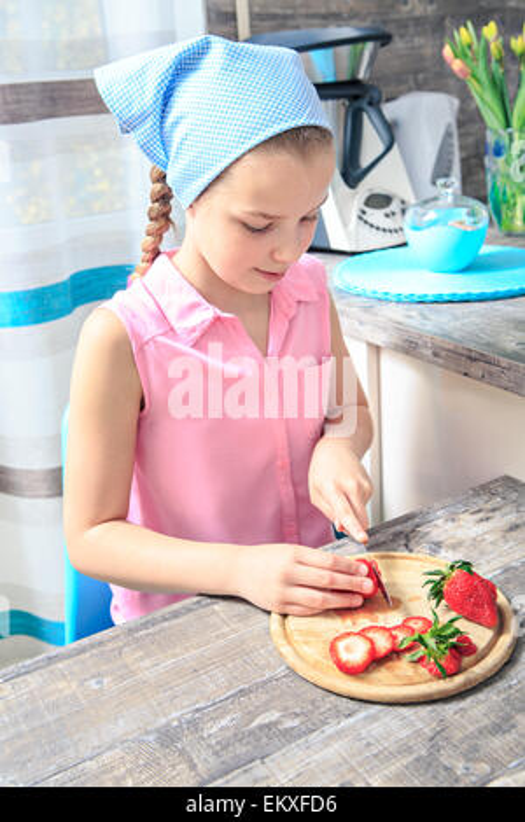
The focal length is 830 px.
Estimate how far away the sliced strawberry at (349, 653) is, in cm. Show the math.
Endpoints: (329, 653), (375, 653)
True size: about 3.8 cm
Apparent size = 375 - 329 = 46 px
Distance from the camera = focal length * true size / apparent size = 830 * 3.8 / 46 = 68.6 cm
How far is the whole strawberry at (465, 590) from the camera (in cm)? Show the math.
Endpoints: (425, 576), (498, 605)
True size: about 6.9 cm
Apparent size = sqrt((498 - 425)^2 + (605 - 576)^2) = 79 px
Distance from the camera = focal length * true size / apparent size = 830 * 6.9 / 79 = 72.5 cm
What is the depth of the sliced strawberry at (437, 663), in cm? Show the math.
Endpoints: (421, 666), (461, 656)
True size: about 3.4 cm
Apparent size = sqrt((461 - 421)^2 + (666 - 656)^2) = 41 px
Distance from the camera = focal length * true size / apparent size = 830 * 3.4 / 41 = 68.8 cm
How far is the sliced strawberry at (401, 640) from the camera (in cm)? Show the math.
Endpoints: (401, 623), (401, 653)
True size: about 2.6 cm
Apparent size = 653 - 623 = 30 px
Distance from the camera = focal length * true size / apparent size = 830 * 2.6 / 30 = 71.9 cm
